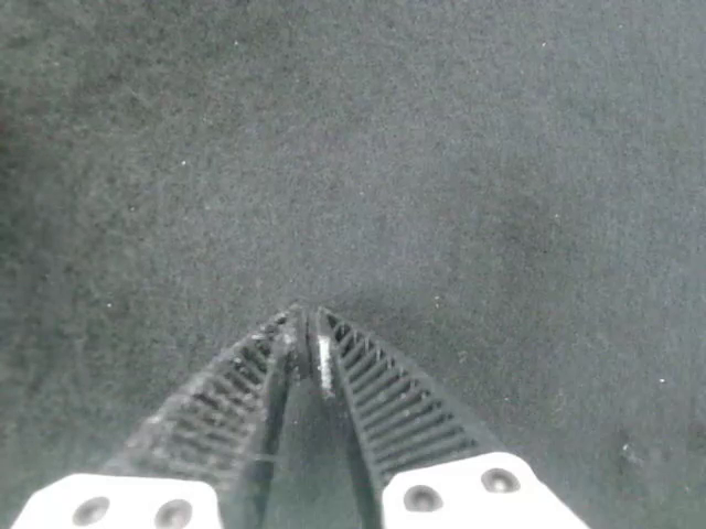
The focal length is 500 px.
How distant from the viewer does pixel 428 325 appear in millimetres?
171

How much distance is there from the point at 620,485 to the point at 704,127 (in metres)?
0.172

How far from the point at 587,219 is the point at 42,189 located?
193mm

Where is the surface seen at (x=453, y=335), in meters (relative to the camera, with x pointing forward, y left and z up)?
(0.174, -0.037, -0.027)

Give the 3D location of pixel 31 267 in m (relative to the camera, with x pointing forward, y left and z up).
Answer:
(0.132, 0.083, -0.003)

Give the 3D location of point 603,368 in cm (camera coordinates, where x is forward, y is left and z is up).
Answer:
(19.6, -10.0, -4.3)

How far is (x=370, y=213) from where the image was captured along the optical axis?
170 mm

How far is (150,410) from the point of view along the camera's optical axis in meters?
0.136

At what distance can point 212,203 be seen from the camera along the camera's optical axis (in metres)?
0.151

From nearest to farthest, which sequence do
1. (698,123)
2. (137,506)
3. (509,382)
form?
(137,506) < (509,382) < (698,123)

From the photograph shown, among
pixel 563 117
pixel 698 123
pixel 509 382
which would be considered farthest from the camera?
pixel 698 123

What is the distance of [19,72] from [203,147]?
2.04 inches

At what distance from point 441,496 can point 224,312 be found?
90 mm

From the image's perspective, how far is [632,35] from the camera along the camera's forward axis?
23.2 cm

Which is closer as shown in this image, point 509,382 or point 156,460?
point 156,460

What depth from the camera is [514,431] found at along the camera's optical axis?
17.7 cm

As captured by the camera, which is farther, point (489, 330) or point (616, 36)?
point (616, 36)

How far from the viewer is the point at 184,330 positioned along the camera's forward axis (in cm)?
14.3

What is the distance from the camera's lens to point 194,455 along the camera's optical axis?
8.5cm

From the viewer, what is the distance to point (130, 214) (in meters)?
0.142

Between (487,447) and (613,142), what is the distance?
7.07 inches

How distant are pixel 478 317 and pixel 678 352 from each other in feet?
0.332

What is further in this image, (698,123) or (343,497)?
(698,123)
